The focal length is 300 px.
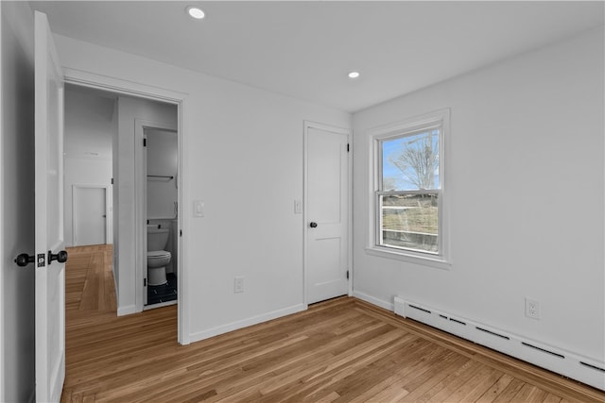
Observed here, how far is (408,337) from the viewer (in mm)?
2648

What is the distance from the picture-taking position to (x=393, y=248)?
3.35 meters

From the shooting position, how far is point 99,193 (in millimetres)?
8367

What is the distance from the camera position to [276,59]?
2.38 m

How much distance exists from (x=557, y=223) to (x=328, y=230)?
2114mm

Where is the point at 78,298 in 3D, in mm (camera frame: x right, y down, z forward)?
(-2807, 1223, 3721)

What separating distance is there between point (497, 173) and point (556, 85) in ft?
2.30

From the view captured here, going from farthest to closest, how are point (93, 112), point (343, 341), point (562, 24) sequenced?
point (93, 112) > point (343, 341) > point (562, 24)

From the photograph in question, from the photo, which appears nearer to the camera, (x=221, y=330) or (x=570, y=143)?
(x=570, y=143)

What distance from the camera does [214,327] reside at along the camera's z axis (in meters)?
2.69

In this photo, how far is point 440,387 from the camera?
6.36 feet

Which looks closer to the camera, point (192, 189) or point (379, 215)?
point (192, 189)

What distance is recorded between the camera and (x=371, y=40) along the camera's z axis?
2.07 m

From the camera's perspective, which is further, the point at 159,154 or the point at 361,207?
the point at 159,154

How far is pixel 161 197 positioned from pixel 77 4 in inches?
135

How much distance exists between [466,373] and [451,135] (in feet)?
6.39

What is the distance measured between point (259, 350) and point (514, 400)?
1756mm

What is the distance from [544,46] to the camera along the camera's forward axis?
84.4 inches

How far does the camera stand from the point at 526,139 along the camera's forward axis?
2250 mm

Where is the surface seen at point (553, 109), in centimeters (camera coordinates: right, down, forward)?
(179, -65, 211)

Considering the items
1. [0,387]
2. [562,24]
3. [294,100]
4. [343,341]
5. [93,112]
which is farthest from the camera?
[93,112]

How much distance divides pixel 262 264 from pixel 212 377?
1.16m

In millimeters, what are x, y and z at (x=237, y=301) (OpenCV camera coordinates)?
(-623, 964, 2850)
